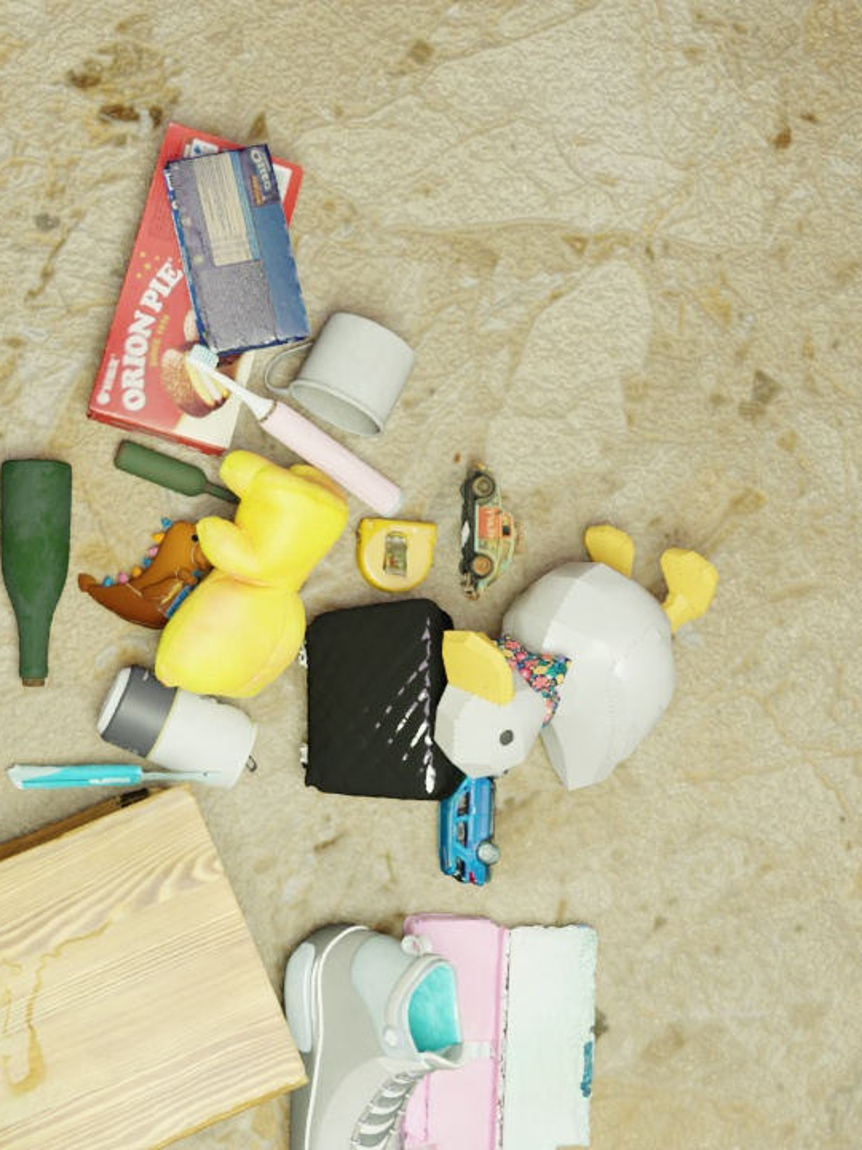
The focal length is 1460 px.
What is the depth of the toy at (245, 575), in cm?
111.6
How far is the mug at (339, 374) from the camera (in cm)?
116.4
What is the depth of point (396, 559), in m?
1.171
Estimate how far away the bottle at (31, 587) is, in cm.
112.9
